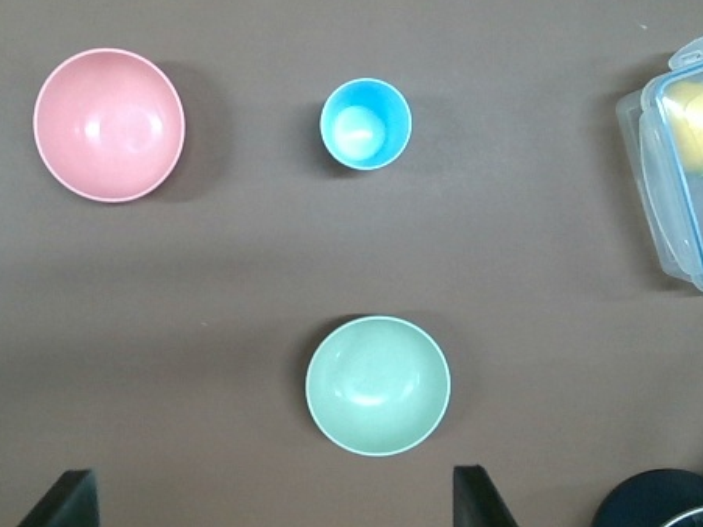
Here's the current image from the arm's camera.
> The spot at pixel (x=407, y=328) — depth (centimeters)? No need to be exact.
59
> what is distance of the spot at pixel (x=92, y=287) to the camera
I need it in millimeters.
587
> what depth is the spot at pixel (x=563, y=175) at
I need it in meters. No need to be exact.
0.60
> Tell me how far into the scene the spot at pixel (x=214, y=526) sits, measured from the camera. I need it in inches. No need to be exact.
25
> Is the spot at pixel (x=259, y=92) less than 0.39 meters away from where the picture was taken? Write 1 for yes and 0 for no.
0
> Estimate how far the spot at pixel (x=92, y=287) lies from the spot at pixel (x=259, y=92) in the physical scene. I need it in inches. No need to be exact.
10
